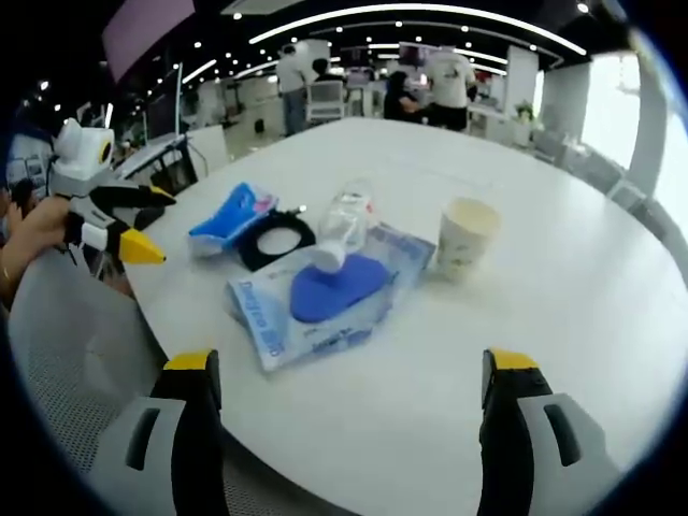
> the white cap at x=328, y=255 how wide
A rough figure will do.
0.03 meters.
> What's the distance from my viewpoint to the plastic bottle? A rough figure will do.
0.25 meters.
